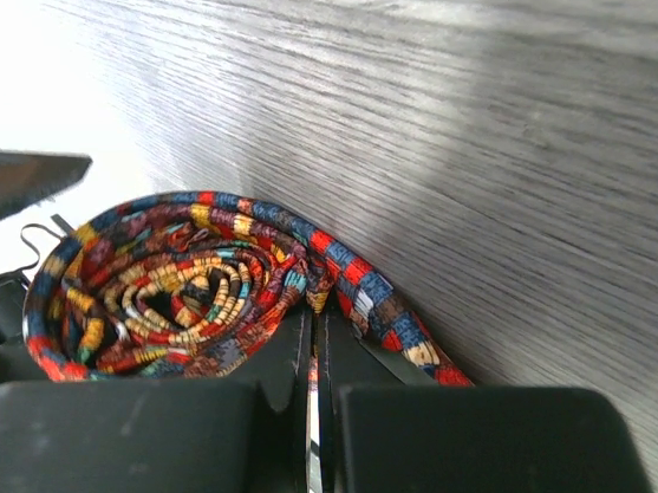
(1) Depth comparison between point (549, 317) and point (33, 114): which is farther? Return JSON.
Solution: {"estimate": "point (33, 114)"}
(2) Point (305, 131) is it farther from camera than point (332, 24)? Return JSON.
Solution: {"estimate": true}
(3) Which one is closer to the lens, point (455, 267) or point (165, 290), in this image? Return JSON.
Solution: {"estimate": "point (455, 267)"}
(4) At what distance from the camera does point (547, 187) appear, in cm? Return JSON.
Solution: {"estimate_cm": 7}
